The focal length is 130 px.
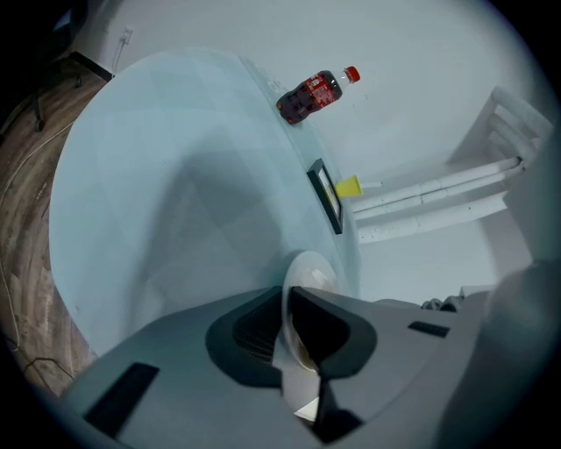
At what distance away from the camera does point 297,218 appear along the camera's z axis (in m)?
0.163

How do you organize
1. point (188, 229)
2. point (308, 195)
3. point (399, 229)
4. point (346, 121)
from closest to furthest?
1. point (188, 229)
2. point (308, 195)
3. point (399, 229)
4. point (346, 121)

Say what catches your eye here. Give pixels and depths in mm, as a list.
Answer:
- plate [313,269]: 143 mm

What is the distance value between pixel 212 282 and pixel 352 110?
0.851m

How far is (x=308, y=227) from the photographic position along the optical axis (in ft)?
0.593

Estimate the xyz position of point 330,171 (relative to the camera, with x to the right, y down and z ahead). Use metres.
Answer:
(0.156, -0.178, 0.409)

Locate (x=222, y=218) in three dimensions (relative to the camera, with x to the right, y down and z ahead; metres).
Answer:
(-0.040, -0.004, 0.083)

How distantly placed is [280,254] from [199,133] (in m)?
0.122

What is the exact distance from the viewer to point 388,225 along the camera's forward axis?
1.790 ft

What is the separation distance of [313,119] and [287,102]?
0.527 metres

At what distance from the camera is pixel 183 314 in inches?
2.18

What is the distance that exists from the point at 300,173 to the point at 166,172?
0.182m

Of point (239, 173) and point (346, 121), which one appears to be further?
point (346, 121)

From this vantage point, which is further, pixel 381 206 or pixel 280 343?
pixel 381 206

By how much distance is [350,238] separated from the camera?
16.74 inches

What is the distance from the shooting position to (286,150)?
0.186m

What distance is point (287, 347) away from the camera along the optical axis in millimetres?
103

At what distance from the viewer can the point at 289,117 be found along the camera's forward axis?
8.40 inches
